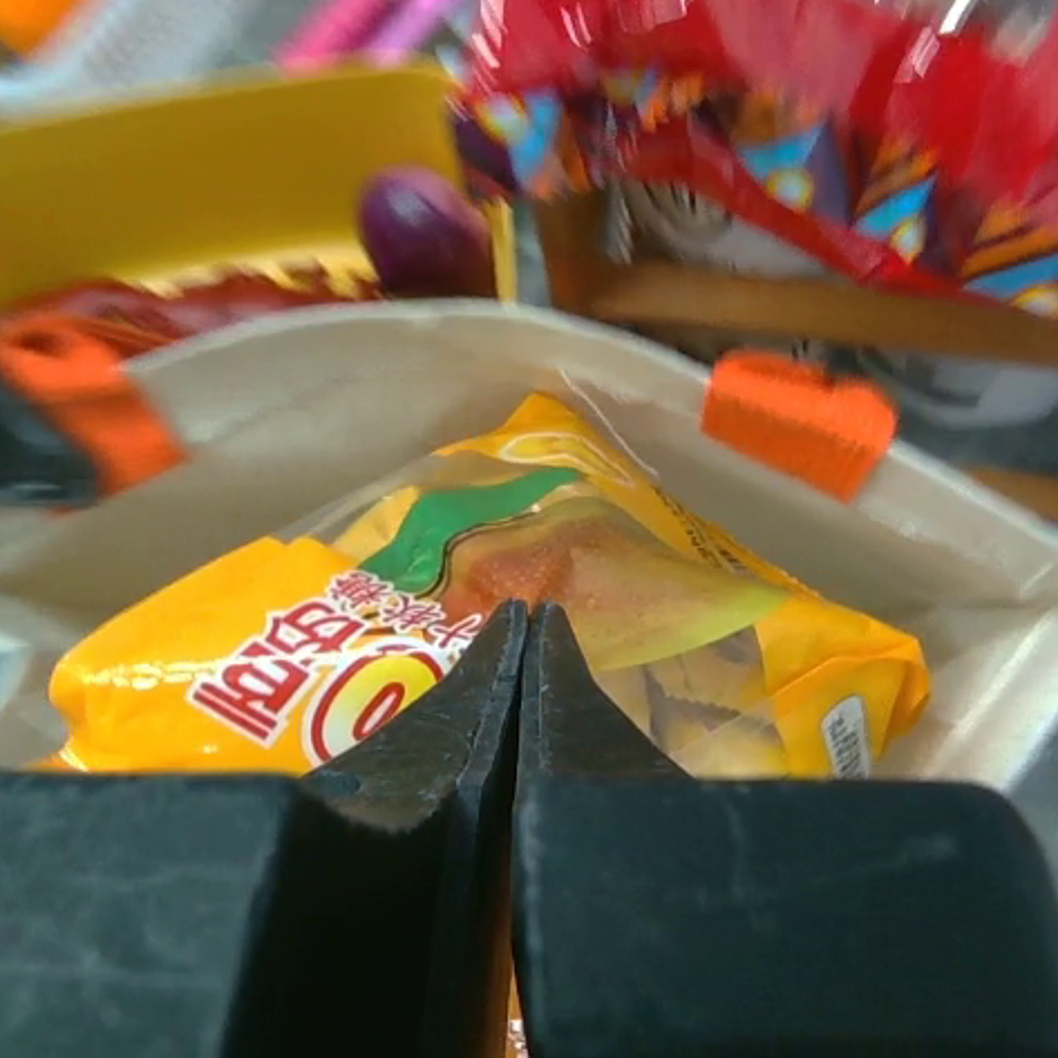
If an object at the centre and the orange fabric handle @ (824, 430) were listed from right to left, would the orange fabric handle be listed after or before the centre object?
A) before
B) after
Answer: A
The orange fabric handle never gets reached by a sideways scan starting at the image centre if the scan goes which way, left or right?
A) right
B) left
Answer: B
